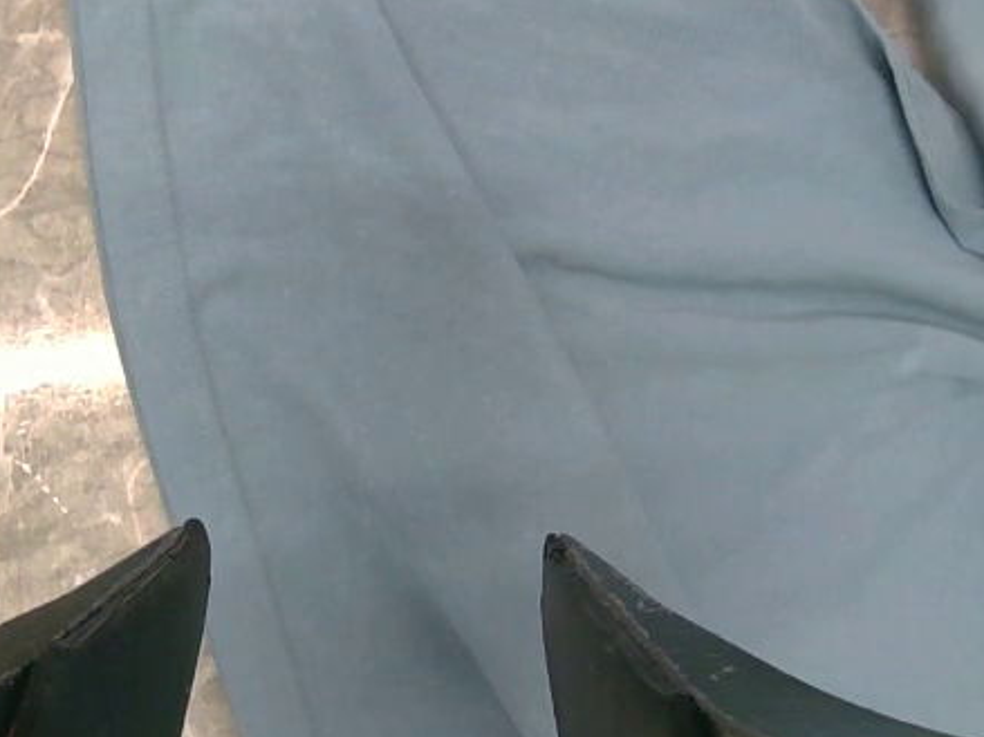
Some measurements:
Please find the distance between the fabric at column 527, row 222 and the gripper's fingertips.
~0.184 meters.

